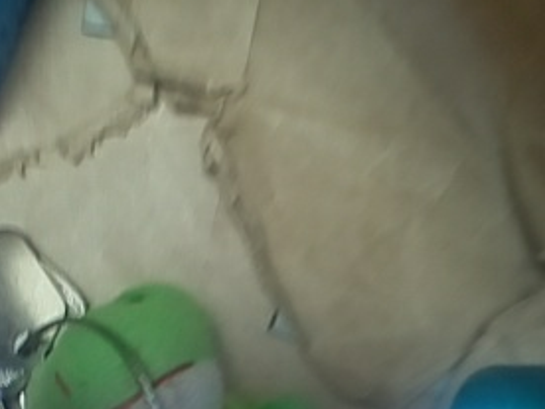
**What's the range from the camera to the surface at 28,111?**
Looks like 5.3 inches.

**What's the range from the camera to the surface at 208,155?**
Looks like 5.5 inches.

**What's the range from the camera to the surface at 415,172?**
Looks like 6.0 inches.

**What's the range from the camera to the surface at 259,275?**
Looks like 5.6 inches.

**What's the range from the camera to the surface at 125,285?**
Looks like 5.3 inches.

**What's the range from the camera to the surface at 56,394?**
Looks like 4.1 inches.

